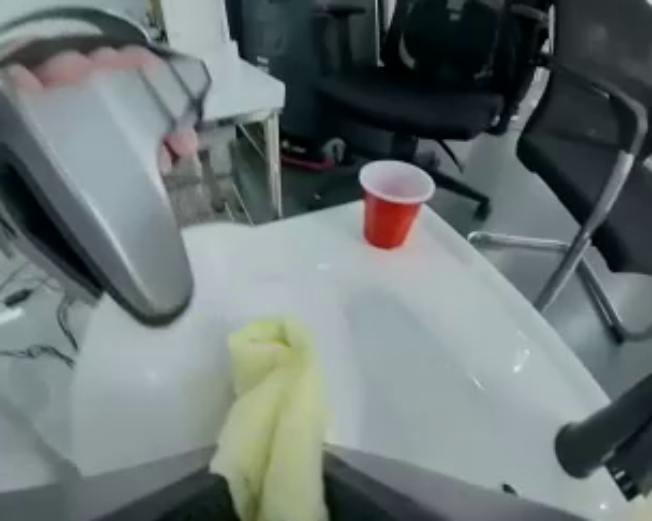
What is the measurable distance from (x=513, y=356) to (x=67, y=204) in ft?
1.07

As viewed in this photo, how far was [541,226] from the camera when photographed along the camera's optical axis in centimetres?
117.5

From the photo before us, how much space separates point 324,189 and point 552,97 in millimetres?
807

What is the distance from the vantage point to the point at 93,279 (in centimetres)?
9.1

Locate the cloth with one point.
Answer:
[277,440]

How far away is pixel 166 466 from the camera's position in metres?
0.07

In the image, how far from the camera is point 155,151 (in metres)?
0.09

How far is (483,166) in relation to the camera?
131.5cm

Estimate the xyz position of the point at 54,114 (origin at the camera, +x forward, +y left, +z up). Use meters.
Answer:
(0.063, 0.069, 0.040)

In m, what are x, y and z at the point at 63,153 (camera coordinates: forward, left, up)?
(0.065, 0.066, 0.029)

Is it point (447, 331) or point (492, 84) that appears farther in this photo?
point (492, 84)

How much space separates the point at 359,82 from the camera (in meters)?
0.96

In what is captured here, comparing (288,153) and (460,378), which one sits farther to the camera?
(288,153)

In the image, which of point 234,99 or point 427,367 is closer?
point 427,367

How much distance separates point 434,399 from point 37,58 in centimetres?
31.3

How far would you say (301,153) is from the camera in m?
1.35

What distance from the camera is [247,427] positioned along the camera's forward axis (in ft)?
0.27

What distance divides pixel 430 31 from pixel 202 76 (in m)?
1.23
